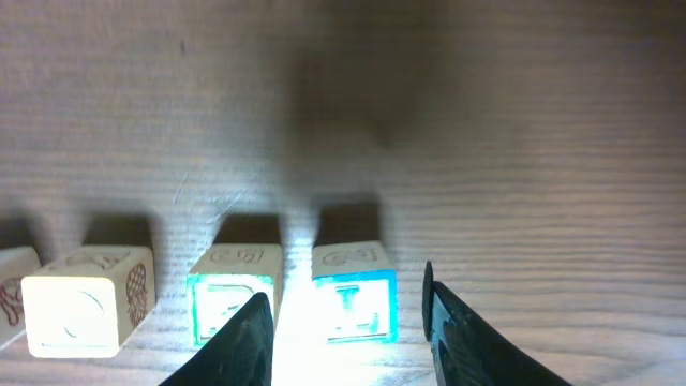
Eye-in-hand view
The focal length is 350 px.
Q: If I'm looking through this camera, how far away is the surface at (272, 131)?
A) 140 mm
B) 296 mm
A: A
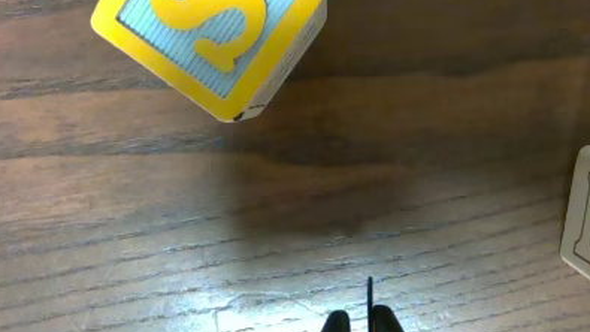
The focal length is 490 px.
Q: If I'm looking through this camera, how far away is the surface at (224, 232)?
A) 230 mm
B) 122 mm
C) 65 mm
A: B
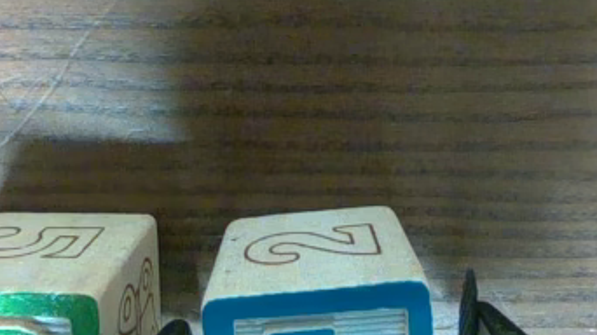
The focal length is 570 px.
Q: If I'm looking through this camera, how far away is the surface at (269, 328)?
A) 74 mm
B) 24 mm
C) 42 mm
A: A
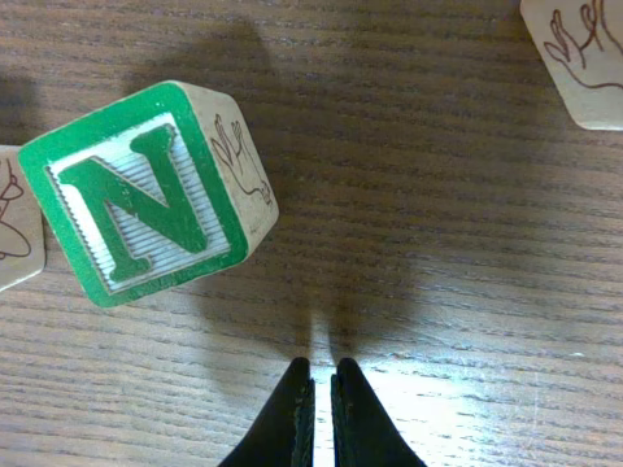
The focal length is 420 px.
Q: If I'm looking through this camera, how far away is the surface at (461, 441)?
A) 106 mm
B) 154 mm
A: A
